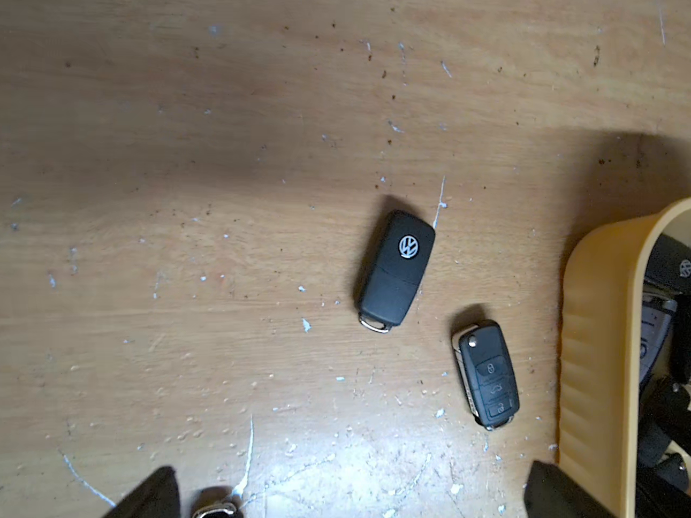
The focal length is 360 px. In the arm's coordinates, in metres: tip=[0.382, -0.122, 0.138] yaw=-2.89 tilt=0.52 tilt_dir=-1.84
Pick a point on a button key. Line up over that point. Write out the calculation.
Button key: at (487, 376)
Where the gripper would land: (290, 362)
Gap right in the picture ≈ 0.124 m
Gap up in the picture ≈ -0.012 m
Picture right, in the arm's axes = (cos(yaw), sin(yaw)) = (cos(-2.89), sin(-2.89)) = (-0.969, -0.249)
Picture up, in the arm's axes = (-sin(yaw), cos(yaw)) = (0.249, -0.969)
Move = gap right * picture right + gap up * picture up = 0.124 * (-0.969, -0.249) + (-0.012) * (0.249, -0.969) = (-0.123, -0.019) m
Goal = tip + move = (0.382, -0.122) + (-0.123, -0.019) = (0.259, -0.141) m
Length of the move = sqrt((-0.123)^2 + (-0.019)^2) = 0.124 m
Lined up already (within 0.02 m)? 0.124 >= 0.02, so no
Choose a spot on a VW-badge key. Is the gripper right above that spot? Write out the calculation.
VW-badge key: at (395, 270)
Where the gripper would land: (290, 362)
Gap right in the picture ≈ 0.060 m
Gap up in the picture ≈ 0.053 m
Picture right, in the arm's axes = (cos(yaw), sin(yaw)) = (cos(-2.89), sin(-2.89)) = (-0.969, -0.249)
Picture up, in the arm's axes = (-sin(yaw), cos(yaw)) = (0.249, -0.969)
Move = gap right * picture right + gap up * picture up = 0.060 * (-0.969, -0.249) + 0.053 * (0.249, -0.969) = (-0.045, -0.066) m
Goal = tip + move = (0.382, -0.122) + (-0.045, -0.066) = (0.337, -0.188) m
Length of the move = sqrt((-0.045)^2 + (-0.066)^2) = 0.080 m
Lined up (within 0.02 m)? 0.080 >= 0.02, so no
